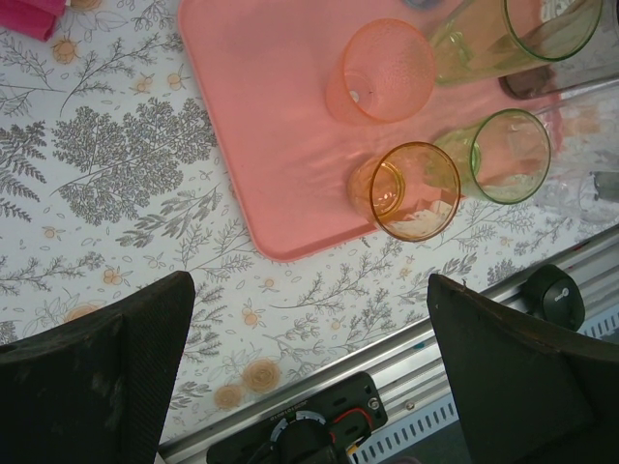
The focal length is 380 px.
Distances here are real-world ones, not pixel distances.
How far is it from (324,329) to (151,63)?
31.6cm

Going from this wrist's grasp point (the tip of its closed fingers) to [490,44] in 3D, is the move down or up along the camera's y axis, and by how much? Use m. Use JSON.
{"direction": "up", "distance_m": 0.161}

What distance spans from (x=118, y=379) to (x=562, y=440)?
9.6cm

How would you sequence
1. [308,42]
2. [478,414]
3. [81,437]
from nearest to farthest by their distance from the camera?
[81,437] < [478,414] < [308,42]

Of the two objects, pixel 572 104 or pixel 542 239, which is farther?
pixel 542 239

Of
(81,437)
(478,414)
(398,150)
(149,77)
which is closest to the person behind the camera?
(81,437)

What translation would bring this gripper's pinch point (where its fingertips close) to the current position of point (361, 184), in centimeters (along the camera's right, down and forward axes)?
(4.7, -6.1, 18.4)

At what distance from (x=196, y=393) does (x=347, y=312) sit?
18.2 centimetres

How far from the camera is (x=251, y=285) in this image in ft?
1.288

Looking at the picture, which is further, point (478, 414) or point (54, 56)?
point (54, 56)

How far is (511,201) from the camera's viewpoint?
0.340 meters

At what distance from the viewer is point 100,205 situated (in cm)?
35.2

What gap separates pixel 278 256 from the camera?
15.35 inches

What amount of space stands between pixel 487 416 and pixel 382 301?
33.2 cm

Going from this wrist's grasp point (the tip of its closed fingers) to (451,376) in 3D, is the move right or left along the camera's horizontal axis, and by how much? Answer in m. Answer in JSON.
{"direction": "right", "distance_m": 0.046}

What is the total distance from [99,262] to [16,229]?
75mm

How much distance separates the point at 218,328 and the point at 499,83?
0.405 metres

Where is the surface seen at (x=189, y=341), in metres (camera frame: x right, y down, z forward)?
(-0.120, 0.112, 0.387)

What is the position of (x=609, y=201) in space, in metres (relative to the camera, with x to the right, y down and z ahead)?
(0.376, -0.039, 0.464)

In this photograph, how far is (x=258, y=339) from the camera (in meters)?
0.402

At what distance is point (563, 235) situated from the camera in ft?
1.533

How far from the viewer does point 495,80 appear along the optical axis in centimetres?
41.5

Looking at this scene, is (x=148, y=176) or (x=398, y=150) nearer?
(x=398, y=150)

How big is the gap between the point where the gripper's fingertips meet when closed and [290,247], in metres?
0.244

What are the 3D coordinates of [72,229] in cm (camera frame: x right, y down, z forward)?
(-21.8, -0.3, 35.0)

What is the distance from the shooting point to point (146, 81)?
1.137 feet

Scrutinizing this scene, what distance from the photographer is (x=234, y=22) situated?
352 millimetres
